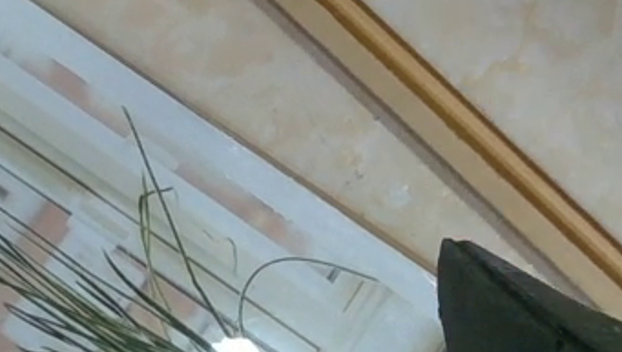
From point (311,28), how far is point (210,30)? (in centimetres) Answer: 4.8 cm
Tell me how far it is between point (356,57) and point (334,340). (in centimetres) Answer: 13.1 cm
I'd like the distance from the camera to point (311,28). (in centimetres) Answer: 37.5 cm
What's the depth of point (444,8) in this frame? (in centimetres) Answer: 38.9 cm
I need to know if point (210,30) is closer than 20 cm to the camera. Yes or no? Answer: no
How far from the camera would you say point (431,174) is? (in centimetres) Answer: 38.1 cm
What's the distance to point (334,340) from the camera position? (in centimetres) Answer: 36.4 cm
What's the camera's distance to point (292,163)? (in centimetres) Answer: 36.8 cm
